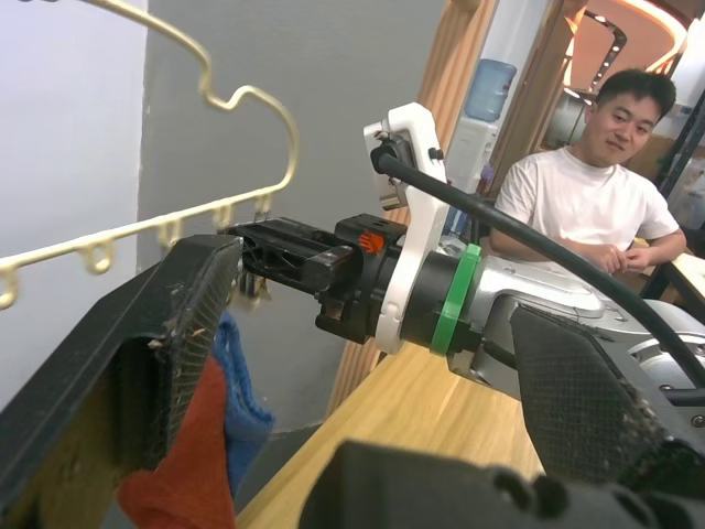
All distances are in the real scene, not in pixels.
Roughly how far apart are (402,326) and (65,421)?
0.167 metres

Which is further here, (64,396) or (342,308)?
(342,308)

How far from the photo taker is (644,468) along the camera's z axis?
6.2 centimetres

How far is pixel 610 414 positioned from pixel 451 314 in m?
0.129

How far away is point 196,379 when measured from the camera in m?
0.077

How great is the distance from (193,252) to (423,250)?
0.135m

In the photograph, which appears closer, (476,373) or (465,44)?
(476,373)

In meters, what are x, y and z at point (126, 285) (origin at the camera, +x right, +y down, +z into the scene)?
(-0.037, 0.003, 0.070)

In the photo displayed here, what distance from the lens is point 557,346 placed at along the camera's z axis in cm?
8.5

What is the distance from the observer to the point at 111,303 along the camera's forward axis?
0.066 meters

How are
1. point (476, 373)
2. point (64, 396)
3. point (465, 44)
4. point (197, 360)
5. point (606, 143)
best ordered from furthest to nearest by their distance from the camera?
point (606, 143) → point (465, 44) → point (476, 373) → point (197, 360) → point (64, 396)

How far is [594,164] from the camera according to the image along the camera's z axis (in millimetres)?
1103

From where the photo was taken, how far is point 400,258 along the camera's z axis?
203 millimetres

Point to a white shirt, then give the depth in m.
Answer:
(595, 187), 1.127 m

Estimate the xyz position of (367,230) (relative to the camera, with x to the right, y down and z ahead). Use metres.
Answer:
(0.006, -0.017, 0.215)

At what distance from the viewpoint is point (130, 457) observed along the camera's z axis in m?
0.066

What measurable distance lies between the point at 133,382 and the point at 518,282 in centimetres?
17.2

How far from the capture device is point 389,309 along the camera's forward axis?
0.202m
